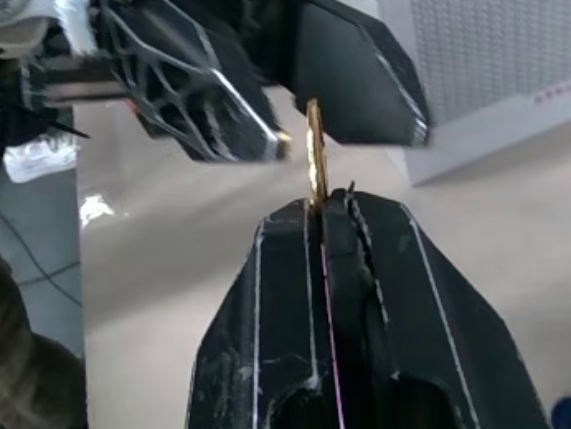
Prompt: What is the depth value of point (287, 332)? Answer in a sentence.
Response: Relative to the camera, point (287, 332) sits at a depth of 0.067 m.

Prompt: Would you say point (212, 89) lies more than 0.08 m from where the camera is? (yes/no)
Response: Yes

Prompt: camera to point (129, 418) distance pls
Answer in a sentence.
Response: Measured from the camera, point (129, 418) is 0.303 m away.

Prompt: is the camera less than 0.078 m away from point (246, 15)
(yes/no)
Response: No

Prompt: Estimate how far point (545, 172) lies from point (212, 89) in the physical scene. Answer in a sentence.
Response: The straight-line distance between point (212, 89) and point (545, 172) is 0.288 m.

Prompt: i need the depth for point (545, 172)
Answer in a sentence.
Response: Relative to the camera, point (545, 172) sits at a depth of 0.362 m.

Prompt: Now find how far point (246, 15) is from point (104, 246). Answer in a sentence.
Response: Point (104, 246) and point (246, 15) are 0.237 m apart.

Prompt: distance from camera to point (464, 108)? Answer in a sentence.
Response: Relative to the camera, point (464, 108) sits at a depth of 0.332 m.

